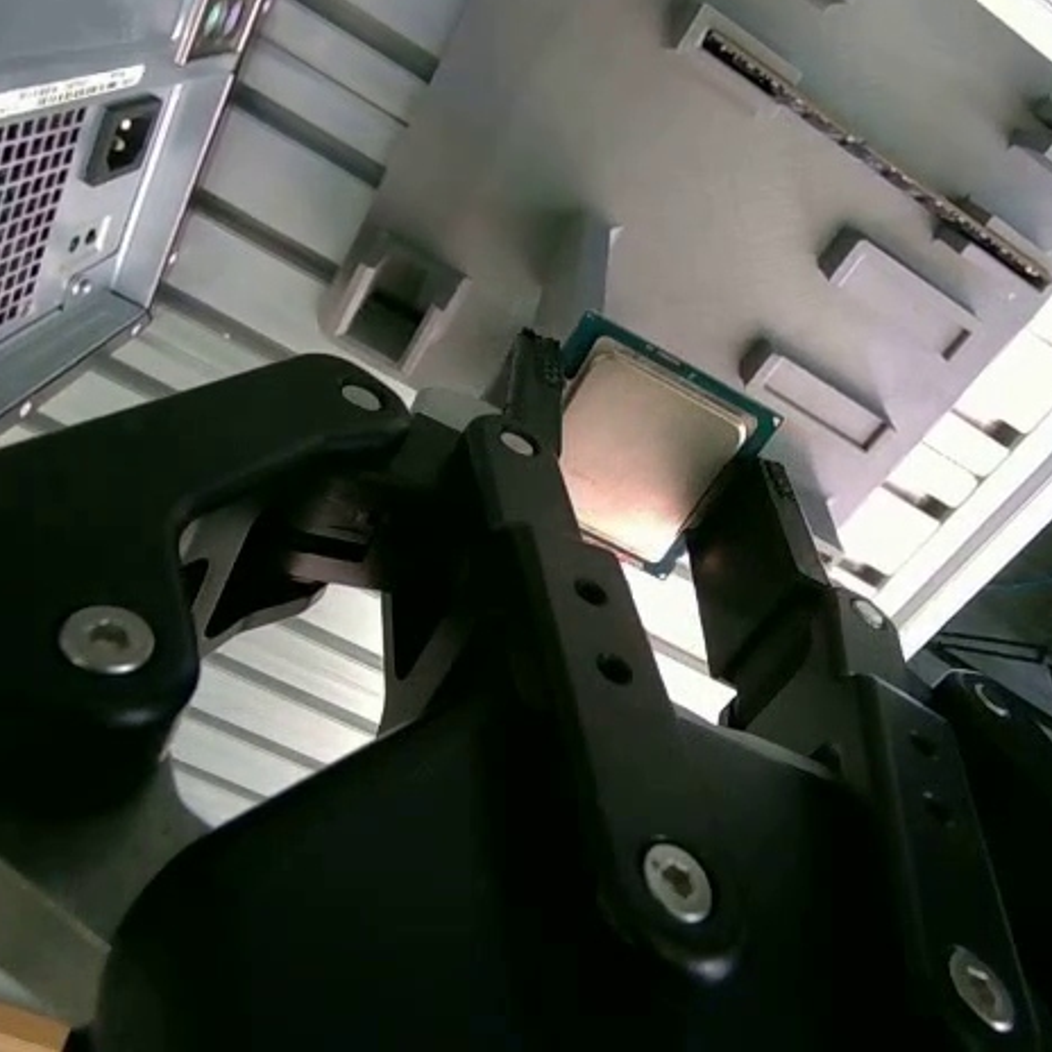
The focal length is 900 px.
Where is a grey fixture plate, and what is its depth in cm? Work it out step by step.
Position in the image: (570, 105)
Opposite edges: (425, 97), (1035, 290)
Size in pixels = √((1035 − 425)² + (290 − 97)²) = 640 px
True size ≈ 20.7 cm
Depth = focal length × true size ÷ size in pixels = 900 × 20.7 ÷ 640 = 29.1 cm
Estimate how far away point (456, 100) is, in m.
0.29
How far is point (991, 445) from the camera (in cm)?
35.0
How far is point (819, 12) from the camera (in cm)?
27.1
